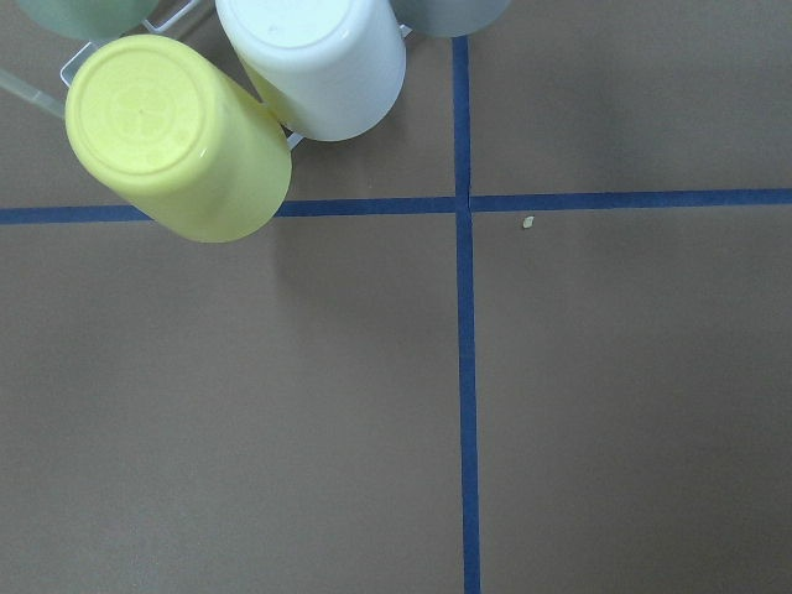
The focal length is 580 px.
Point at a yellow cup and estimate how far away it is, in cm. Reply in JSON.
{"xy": [163, 129], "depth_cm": 19.8}
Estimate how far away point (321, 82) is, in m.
0.217
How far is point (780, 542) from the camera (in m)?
0.345
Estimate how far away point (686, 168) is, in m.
0.348
